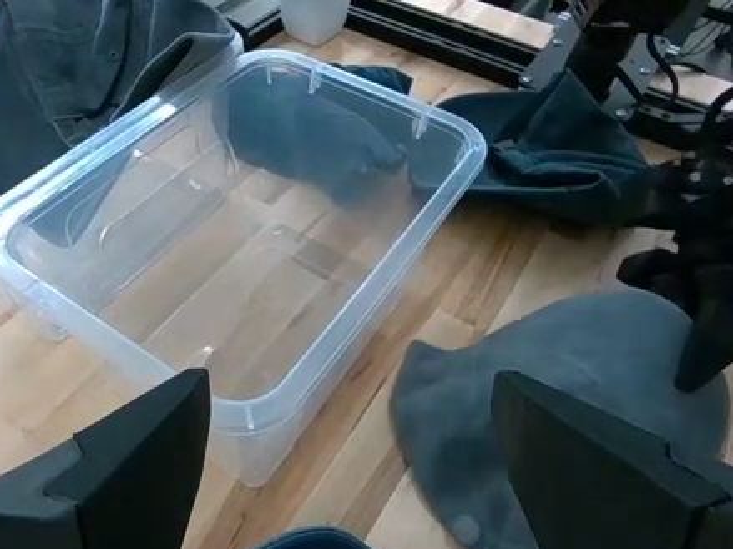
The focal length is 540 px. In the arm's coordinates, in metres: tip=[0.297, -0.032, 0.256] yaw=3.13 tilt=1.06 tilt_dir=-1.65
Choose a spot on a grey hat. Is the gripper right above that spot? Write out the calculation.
Grey hat: pixel (591, 359)
Spot straight below the gripper: below the picture
Gap right in the picture ≈ 0.193 m
Gap up in the picture ≈ 0.144 m
Picture right, in the arm's axes = (cos(yaw), sin(yaw)) = (cos(3.13), sin(3.13)) = (-1.000, 0.012)
Picture up, in the arm's axes = (-sin(yaw), cos(yaw)) = (-0.012, -1.000)
Move = gap right * picture right + gap up * picture up = 0.193 * (-1.000, 0.012) + 0.144 * (-0.012, -1.000) = (-0.195, -0.142) m
New position = tip + move = (0.297, -0.032) + (-0.195, -0.142) = (0.102, -0.174) m
Length of the move = sqrt((-0.195)^2 + (-0.142)^2) = 0.241 m
Lined up (within 0.02 m)? 0.241 >= 0.02, so no
